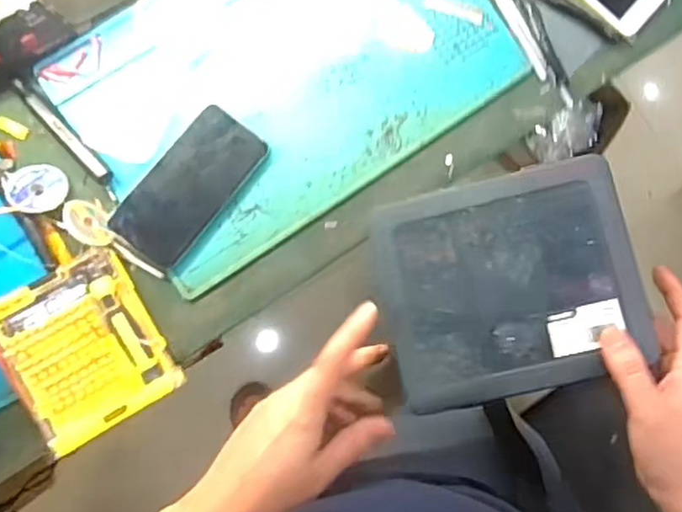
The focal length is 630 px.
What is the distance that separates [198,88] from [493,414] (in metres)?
0.391

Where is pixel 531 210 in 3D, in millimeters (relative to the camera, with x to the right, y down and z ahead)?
(148, -36, 470)

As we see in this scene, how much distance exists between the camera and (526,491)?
468 millimetres

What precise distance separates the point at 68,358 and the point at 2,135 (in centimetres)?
20.1

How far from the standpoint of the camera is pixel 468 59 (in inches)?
22.07

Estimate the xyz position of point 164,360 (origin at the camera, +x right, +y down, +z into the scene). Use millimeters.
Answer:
(-144, 84, 563)

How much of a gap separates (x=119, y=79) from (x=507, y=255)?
369 mm

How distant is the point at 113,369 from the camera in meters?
0.559

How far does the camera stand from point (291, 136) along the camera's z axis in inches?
22.69

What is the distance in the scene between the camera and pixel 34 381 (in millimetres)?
558

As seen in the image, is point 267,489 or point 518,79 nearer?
point 267,489

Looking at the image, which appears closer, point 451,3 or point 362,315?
point 362,315

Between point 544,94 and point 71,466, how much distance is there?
4.012 ft

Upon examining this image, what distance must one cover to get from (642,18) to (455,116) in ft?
0.680

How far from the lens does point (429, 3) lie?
1.842 feet

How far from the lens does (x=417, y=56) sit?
1.851 ft

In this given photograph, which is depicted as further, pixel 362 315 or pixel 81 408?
pixel 81 408

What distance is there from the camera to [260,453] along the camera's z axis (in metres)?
0.429

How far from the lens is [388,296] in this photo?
19.46 inches

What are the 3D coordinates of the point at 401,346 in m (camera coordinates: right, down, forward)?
(0.049, 0.068, 0.493)

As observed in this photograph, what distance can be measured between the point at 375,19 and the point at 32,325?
0.389 m
